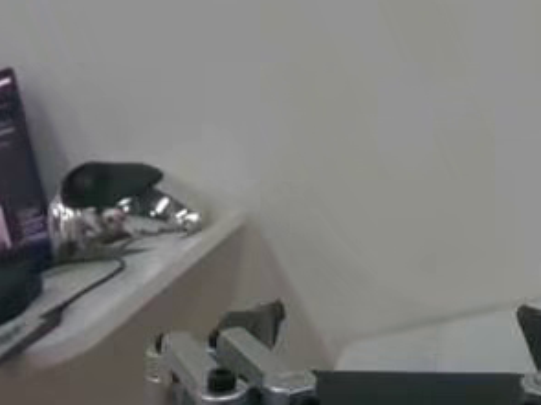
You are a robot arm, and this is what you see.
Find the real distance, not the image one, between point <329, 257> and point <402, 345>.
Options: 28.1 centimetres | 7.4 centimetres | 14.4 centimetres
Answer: 14.4 centimetres
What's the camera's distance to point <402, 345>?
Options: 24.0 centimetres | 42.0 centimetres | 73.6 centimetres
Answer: 73.6 centimetres
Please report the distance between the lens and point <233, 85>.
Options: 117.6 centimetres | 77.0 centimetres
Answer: 77.0 centimetres
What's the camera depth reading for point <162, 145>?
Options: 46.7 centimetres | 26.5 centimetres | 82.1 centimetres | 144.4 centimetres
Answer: 82.1 centimetres
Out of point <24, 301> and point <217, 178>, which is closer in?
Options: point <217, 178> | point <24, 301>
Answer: point <24, 301>
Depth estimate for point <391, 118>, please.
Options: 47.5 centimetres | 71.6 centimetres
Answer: 71.6 centimetres
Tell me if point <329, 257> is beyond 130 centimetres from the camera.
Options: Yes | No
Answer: No
